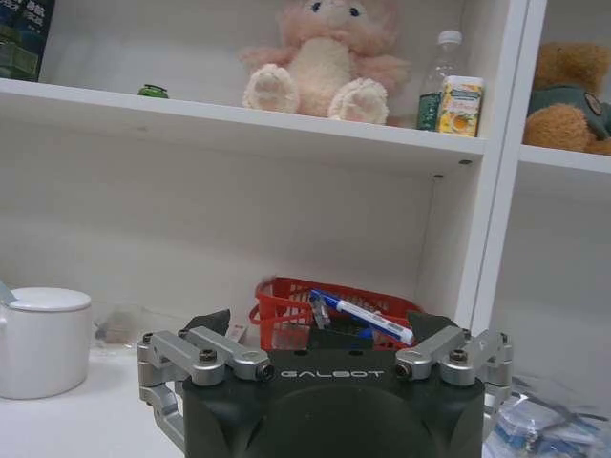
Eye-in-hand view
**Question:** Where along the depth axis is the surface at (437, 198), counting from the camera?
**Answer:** The surface at (437, 198) sits about 60.6 cm away.

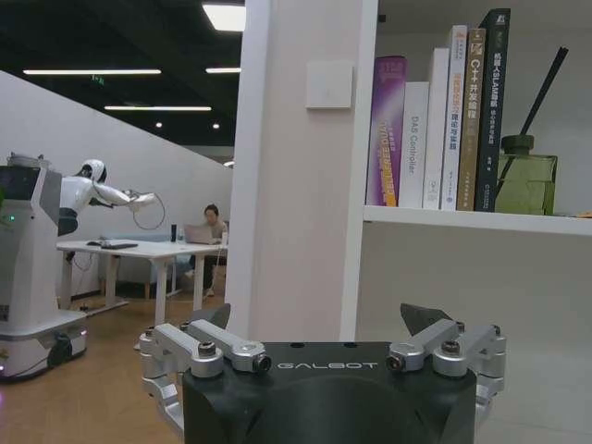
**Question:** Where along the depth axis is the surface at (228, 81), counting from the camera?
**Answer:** The surface at (228, 81) sits about 607.5 cm away.

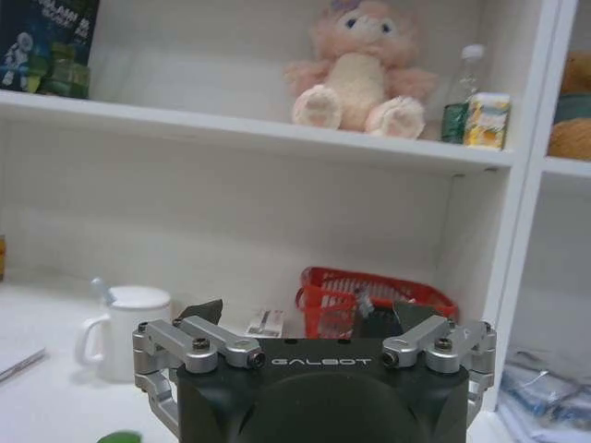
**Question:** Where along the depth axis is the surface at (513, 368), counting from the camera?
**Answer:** The surface at (513, 368) sits about 50.5 cm away.

